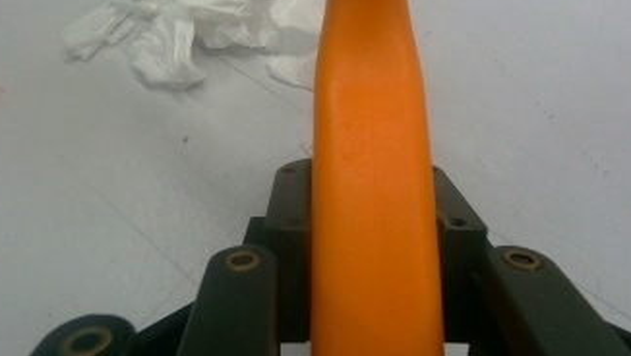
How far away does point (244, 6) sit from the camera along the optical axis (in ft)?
0.68

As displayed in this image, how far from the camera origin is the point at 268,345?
0.05 metres

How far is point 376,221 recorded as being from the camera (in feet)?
0.25

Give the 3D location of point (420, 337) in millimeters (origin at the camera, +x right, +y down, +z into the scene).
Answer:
(17, 26, 69)

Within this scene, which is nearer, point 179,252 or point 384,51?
point 384,51

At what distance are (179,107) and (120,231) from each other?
2.67 inches

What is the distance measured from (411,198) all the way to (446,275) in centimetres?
1.6

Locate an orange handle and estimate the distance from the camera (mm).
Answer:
(374, 192), 77 mm

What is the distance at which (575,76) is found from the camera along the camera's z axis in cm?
21.2

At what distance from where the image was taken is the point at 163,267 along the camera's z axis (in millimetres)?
174

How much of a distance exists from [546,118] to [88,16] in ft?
0.83

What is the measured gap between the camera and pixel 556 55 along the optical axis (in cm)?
21.9

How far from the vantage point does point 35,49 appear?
236 mm

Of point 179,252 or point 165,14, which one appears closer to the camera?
point 179,252

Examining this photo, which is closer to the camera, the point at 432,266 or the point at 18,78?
the point at 432,266

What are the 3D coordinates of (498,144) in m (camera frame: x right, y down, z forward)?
(0.085, -0.016, 0.195)

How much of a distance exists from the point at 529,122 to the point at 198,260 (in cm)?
16.4

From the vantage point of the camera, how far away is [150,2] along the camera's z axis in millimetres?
226
